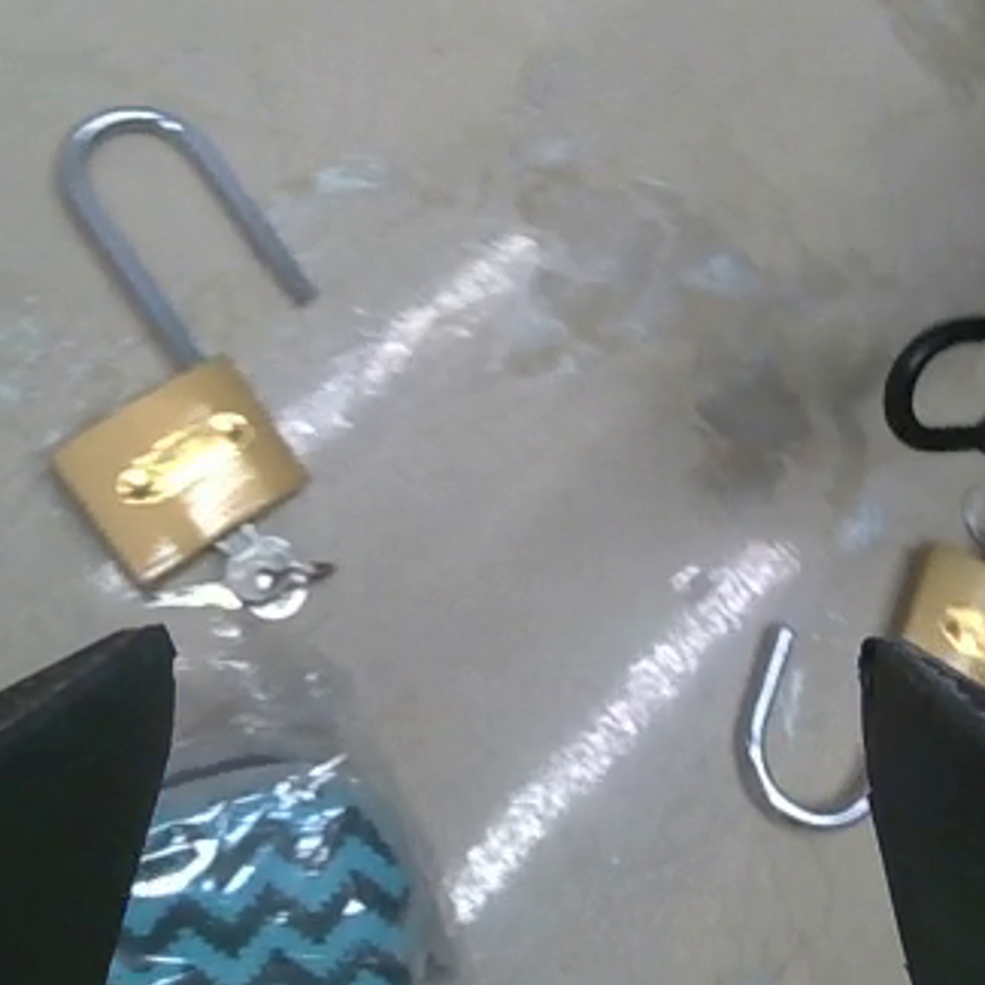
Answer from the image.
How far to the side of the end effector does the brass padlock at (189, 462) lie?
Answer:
left: 9.9cm
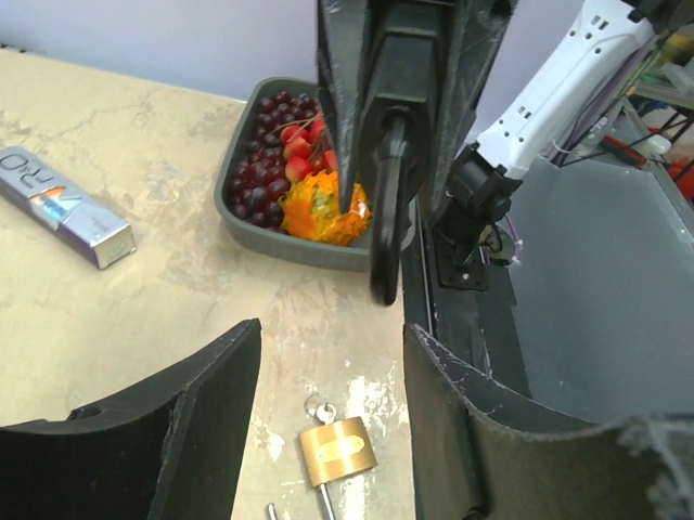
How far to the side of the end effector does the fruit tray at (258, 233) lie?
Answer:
left: 9.9cm
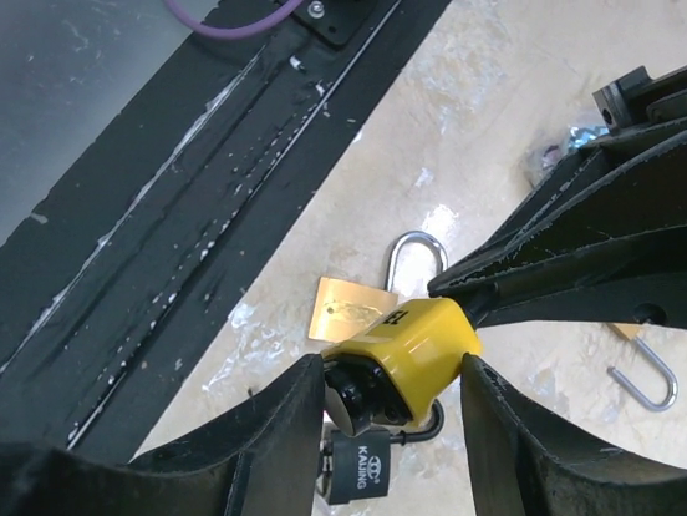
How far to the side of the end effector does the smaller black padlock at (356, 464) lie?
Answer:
left: 3.0cm
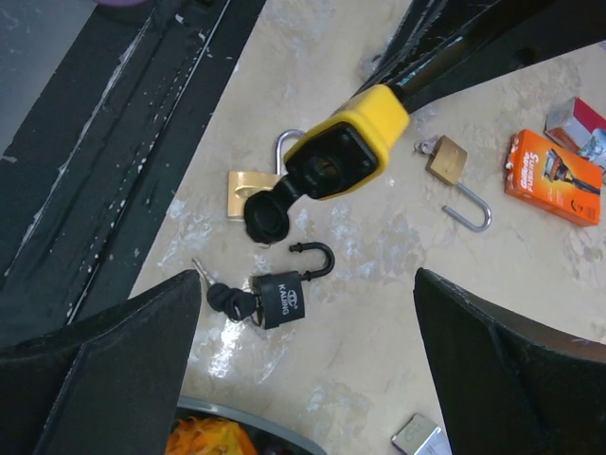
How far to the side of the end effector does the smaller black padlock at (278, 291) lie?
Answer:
left: 3.2cm
